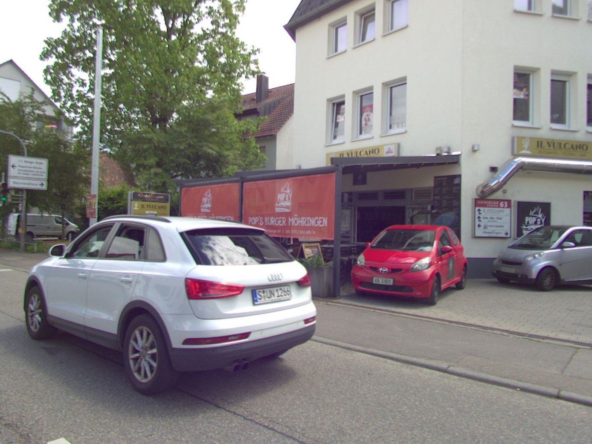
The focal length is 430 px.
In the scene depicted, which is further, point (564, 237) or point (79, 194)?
point (79, 194)

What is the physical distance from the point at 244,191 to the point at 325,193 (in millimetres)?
2900

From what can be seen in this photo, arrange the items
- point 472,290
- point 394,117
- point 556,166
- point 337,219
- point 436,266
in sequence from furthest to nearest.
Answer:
point 394,117 → point 556,166 → point 472,290 → point 337,219 → point 436,266

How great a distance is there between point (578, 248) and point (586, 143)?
13.8ft

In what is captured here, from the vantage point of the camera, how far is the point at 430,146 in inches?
503

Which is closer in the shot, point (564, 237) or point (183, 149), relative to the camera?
point (564, 237)

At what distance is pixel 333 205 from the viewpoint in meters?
8.78

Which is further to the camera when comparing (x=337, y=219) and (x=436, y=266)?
(x=337, y=219)

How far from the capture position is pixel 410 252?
27.1ft

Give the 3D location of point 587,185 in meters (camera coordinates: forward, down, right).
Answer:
(13.04, -1.04, 8.50)

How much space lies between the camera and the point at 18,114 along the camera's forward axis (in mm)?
19611

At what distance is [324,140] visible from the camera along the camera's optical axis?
1594cm

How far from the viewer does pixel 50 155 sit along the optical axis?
71.4 ft

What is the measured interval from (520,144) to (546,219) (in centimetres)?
224

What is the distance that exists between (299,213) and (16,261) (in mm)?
12020

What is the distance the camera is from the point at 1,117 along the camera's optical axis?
19.7 metres

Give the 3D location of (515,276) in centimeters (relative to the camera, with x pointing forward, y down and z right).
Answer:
(1074, 126, 528)

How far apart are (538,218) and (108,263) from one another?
1384 centimetres

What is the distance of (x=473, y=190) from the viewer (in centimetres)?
1214

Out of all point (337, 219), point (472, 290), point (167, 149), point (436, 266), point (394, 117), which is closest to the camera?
point (436, 266)

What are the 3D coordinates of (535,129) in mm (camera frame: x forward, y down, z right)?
(12642, -2578, 6833)

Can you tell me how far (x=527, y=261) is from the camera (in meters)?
10.4

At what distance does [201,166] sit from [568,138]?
51.5ft
